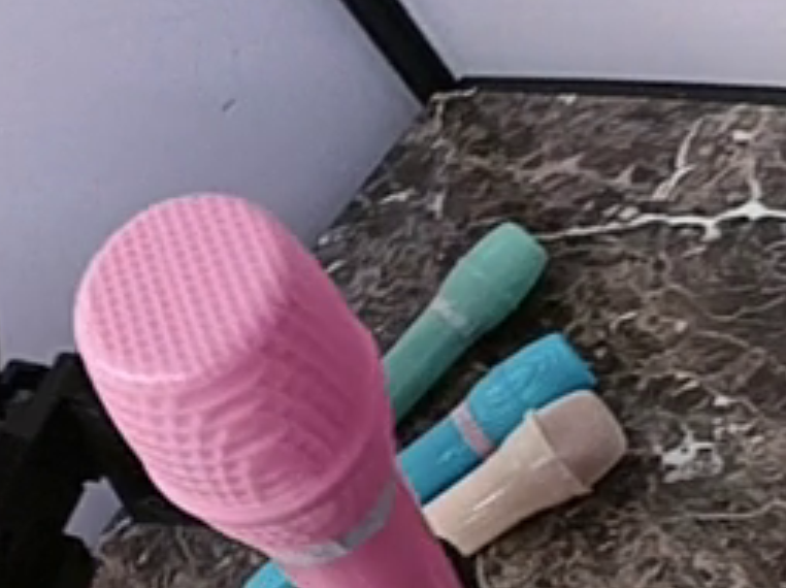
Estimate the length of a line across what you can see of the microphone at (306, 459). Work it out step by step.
Physical size ≈ 3.5 cm
Endpoints: (215, 525), (386, 403)
Size in the image = √((386 − 215)² + (525 − 403)²) = 210 px
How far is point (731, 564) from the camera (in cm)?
46.0
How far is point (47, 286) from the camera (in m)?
0.721
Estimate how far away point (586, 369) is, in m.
0.547
